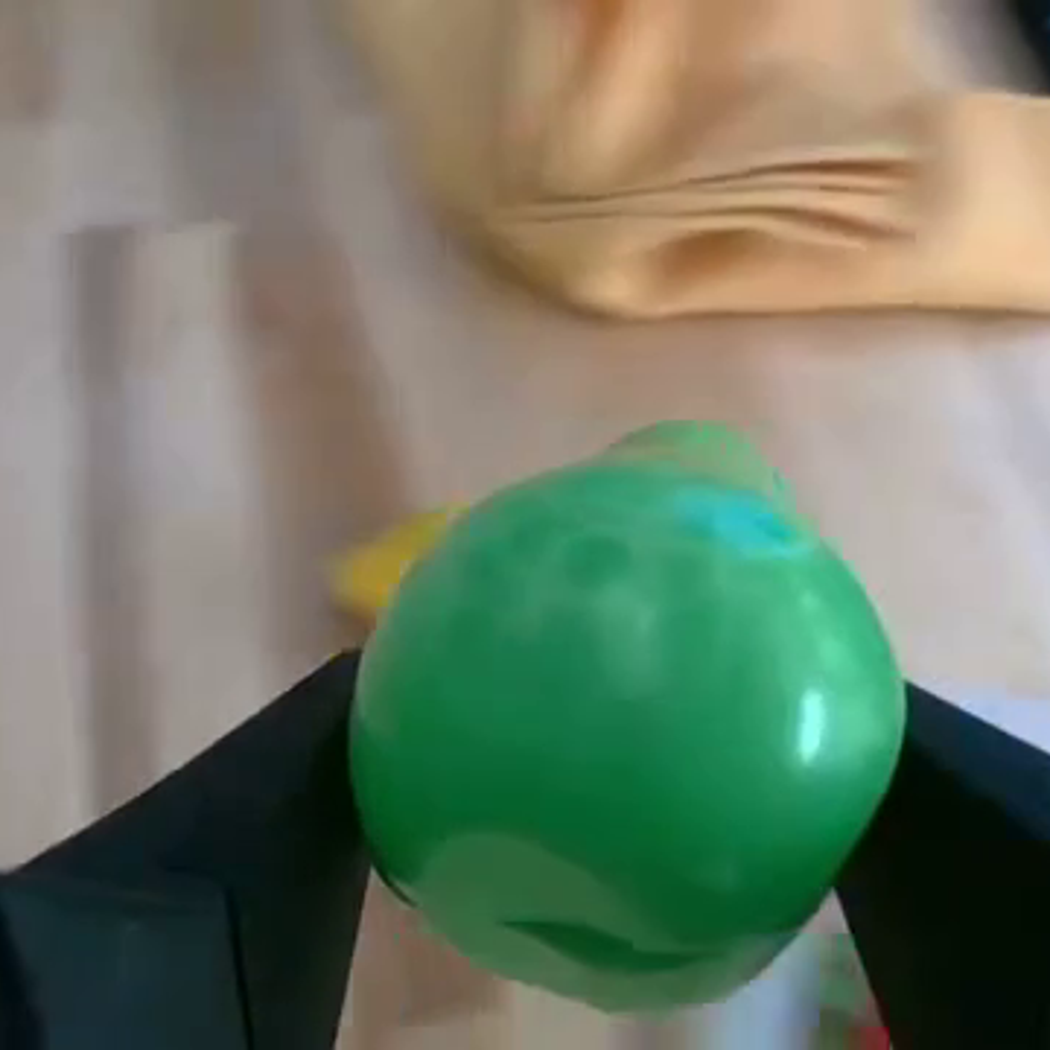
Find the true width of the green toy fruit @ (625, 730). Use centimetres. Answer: Around 4.8 cm
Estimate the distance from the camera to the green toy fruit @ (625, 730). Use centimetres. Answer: Around 7.1 cm
